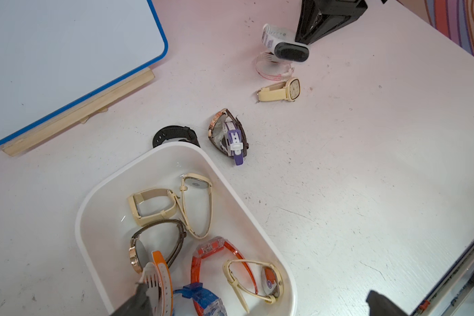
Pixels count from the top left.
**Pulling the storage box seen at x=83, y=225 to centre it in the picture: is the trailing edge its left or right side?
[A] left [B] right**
[A]

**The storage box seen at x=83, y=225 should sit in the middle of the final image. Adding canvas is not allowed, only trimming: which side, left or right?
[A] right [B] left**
[A]

